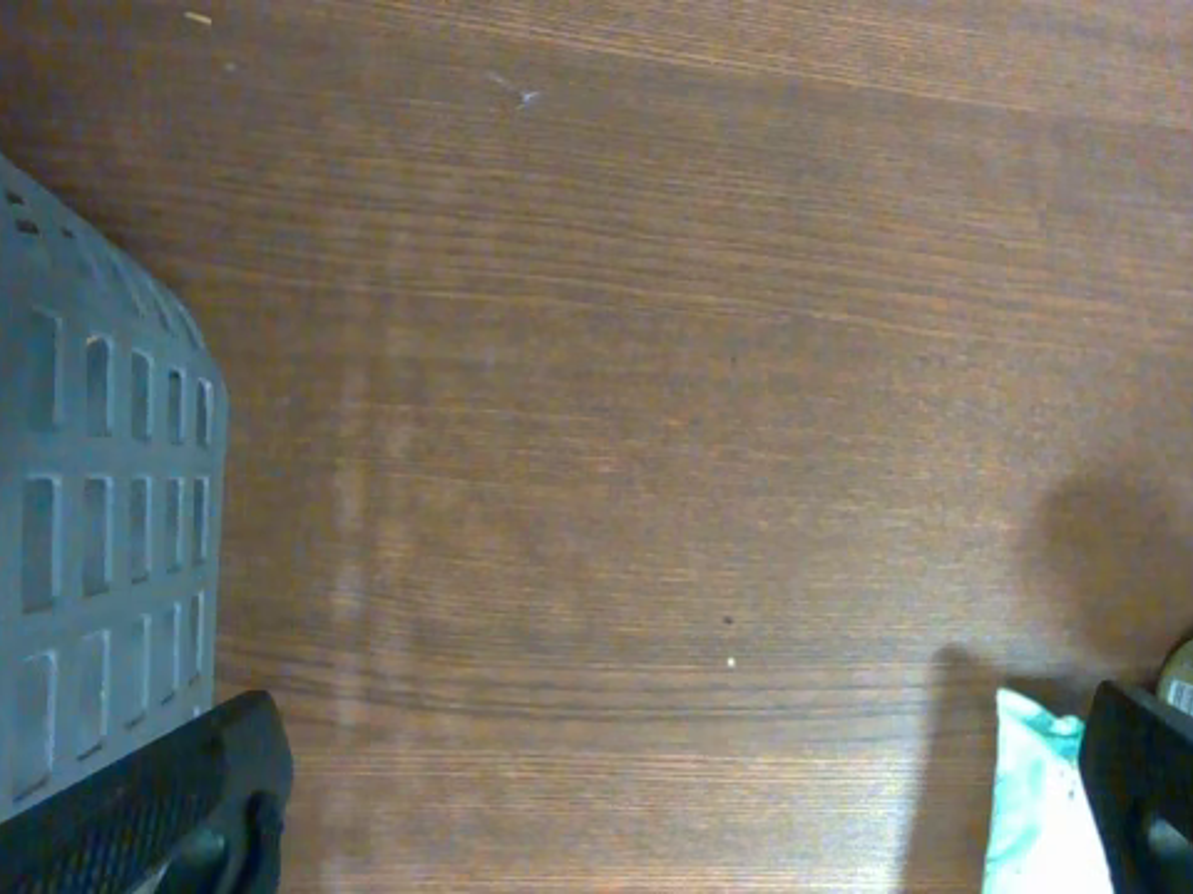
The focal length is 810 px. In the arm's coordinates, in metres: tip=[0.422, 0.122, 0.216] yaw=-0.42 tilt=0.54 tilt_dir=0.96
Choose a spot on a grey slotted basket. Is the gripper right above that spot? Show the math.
Grey slotted basket: pixel (60, 408)
Going straight down, the gripper lands at: (620, 574)
Offset right in the image ≈ -0.133 m
Offset up in the image ≈ 0.047 m
Image right, in the arm's axes = (cos(yaw), sin(yaw)) = (cos(-0.42), sin(-0.42)) = (0.913, -0.408)
Image up, in the arm's axes = (-sin(yaw), cos(yaw)) = (0.408, 0.913)
Move = offset right × image right + offset up × image up = -0.133 × (0.913, -0.408) + 0.047 × (0.408, 0.913) = (-0.102, 0.097) m
Target = tip + move = (0.422, 0.122) + (-0.102, 0.097) = (0.320, 0.219) m
Length of the move = √((-0.102)² + 0.097²) = 0.141 m
Lined up (within 0.02 m)? 0.141 ≥ 0.02, so no
